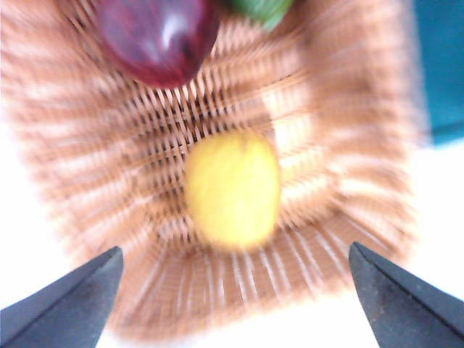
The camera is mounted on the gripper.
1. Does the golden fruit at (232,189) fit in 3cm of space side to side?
No.
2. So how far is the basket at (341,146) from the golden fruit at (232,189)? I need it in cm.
7.4cm.
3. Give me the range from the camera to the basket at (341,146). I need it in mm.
200mm.
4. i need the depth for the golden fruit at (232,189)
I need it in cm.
17.8cm.
